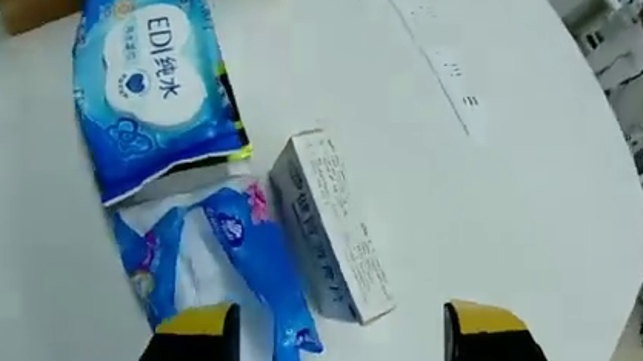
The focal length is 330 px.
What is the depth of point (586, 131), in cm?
47.4
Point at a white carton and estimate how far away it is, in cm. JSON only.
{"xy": [331, 226], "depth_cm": 17.8}
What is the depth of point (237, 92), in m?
0.252
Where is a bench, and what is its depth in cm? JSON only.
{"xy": [525, 155], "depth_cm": 36.5}
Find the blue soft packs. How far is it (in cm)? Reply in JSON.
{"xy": [156, 88], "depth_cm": 19.0}
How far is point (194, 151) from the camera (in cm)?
18.4
